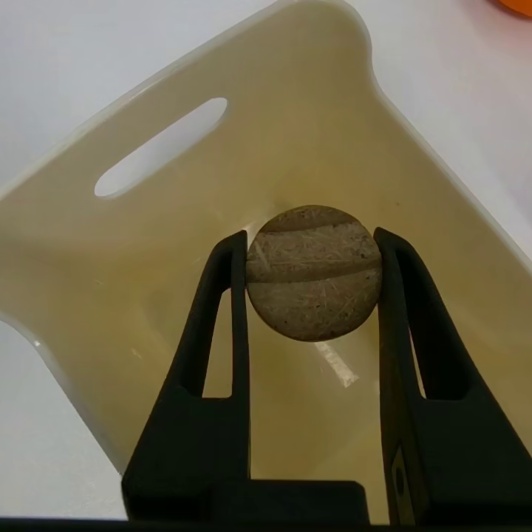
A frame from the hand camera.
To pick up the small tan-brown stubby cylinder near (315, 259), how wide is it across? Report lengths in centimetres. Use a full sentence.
The breadth of the small tan-brown stubby cylinder near (315, 259) is about 3.0 cm.
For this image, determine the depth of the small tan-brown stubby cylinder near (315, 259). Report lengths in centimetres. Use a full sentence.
Relative to the camera, the small tan-brown stubby cylinder near (315, 259) sits at a depth of 10.9 cm.
